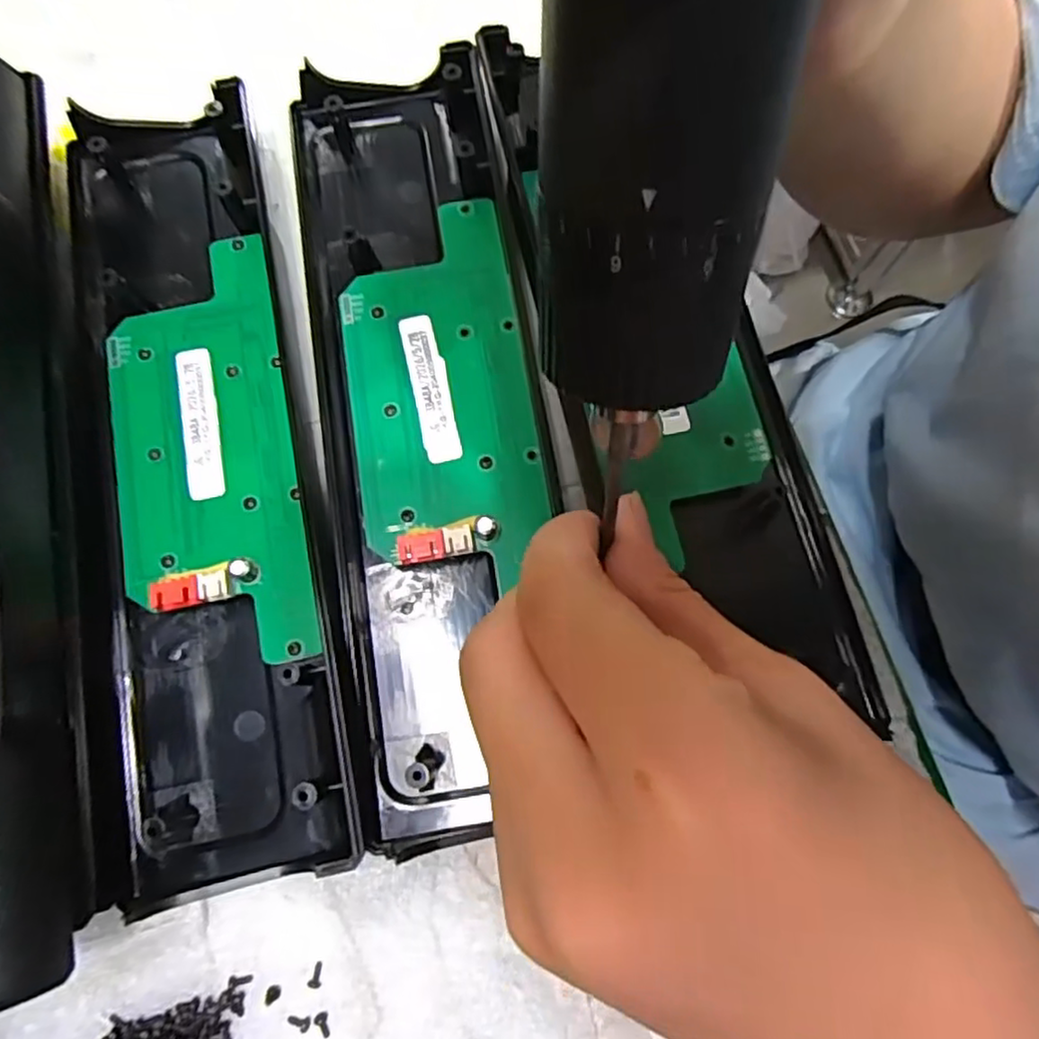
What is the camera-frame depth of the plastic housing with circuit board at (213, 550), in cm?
20.5
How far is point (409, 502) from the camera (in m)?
0.200
